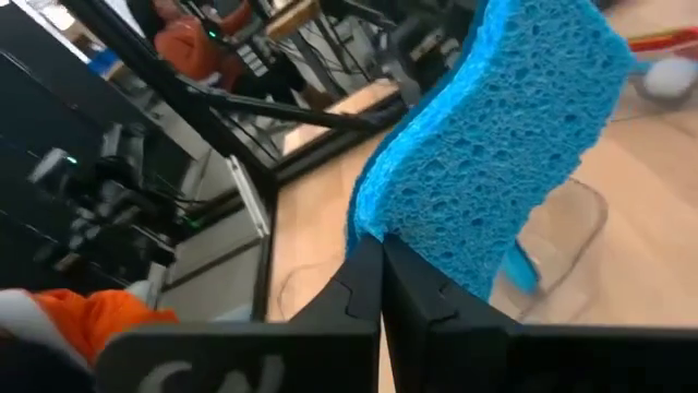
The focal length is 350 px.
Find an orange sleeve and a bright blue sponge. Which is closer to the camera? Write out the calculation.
Orange sleeve: pixel (185, 47), depth ≈ 177.2 cm
Bright blue sponge: pixel (485, 146), depth ≈ 10.6 cm
Comparison: 10.6 < 177.2
Answer: bright blue sponge
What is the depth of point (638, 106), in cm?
37.3
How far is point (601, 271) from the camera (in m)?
0.298
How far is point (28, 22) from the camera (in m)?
2.395
